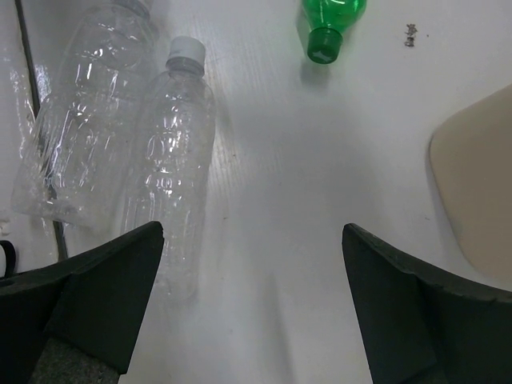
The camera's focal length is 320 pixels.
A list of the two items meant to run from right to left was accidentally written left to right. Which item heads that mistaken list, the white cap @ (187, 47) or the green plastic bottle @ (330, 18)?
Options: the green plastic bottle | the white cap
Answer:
the white cap
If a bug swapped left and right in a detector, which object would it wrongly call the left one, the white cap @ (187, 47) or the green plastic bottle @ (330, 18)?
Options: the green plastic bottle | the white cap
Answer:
the green plastic bottle
